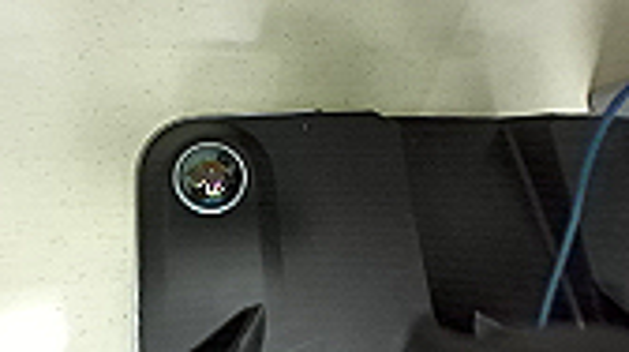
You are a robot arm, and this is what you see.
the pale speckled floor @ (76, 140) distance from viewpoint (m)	0.489
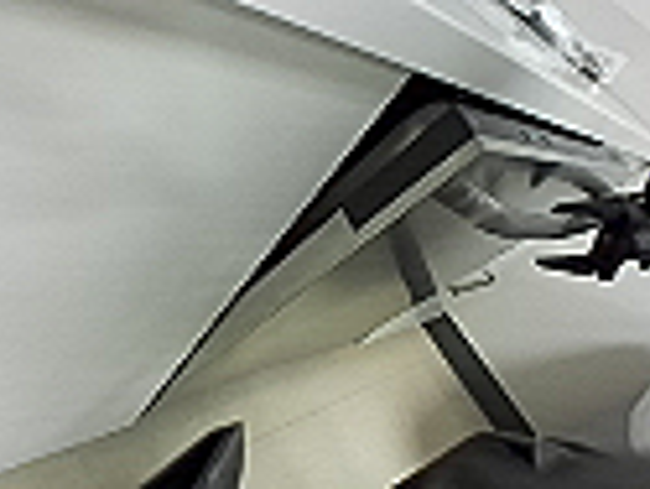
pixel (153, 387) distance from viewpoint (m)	0.710
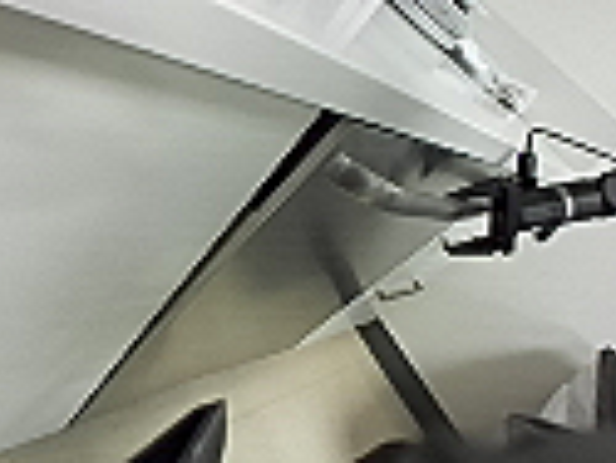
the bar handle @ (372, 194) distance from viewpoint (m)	0.456
